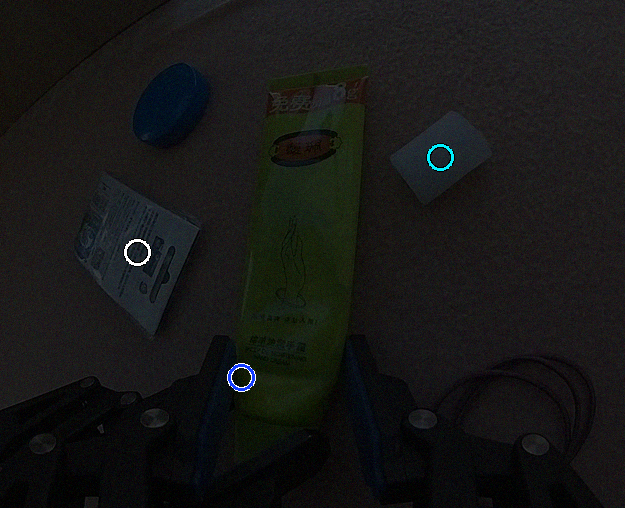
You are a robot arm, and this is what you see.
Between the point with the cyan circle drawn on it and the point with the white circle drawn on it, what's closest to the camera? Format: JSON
{"estimate": "point with the cyan circle drawn on it"}
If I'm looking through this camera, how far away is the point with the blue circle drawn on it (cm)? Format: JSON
{"estimate_cm": 12.2}
